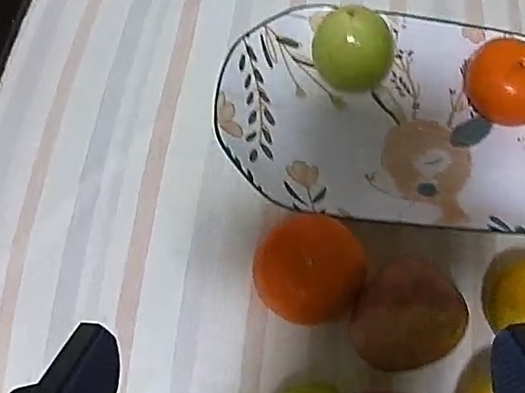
If you slide a card upward over the picture from the bottom, which of the orange seen at x=510, y=80 or the reddish apple seen at x=408, y=314 disappears later? the orange
To wedge a folded napkin into the gap between the orange seen at x=510, y=80 and the green apple seen at x=353, y=48, which side of the green apple seen at x=353, y=48 should it go against, from the camera's view: right or left? right
Would pulling the orange seen at x=510, y=80 toward the green apple seen at x=353, y=48 mean dragging it to the right in the image? no
In a Cartesian frame with y pointing up over the image, would subtracting the y of the orange seen at x=510, y=80 from the y of the reddish apple seen at x=408, y=314 give a negative or positive number? negative
To move the reddish apple seen at x=408, y=314 toward the middle of the image, do I slide it right or left? left
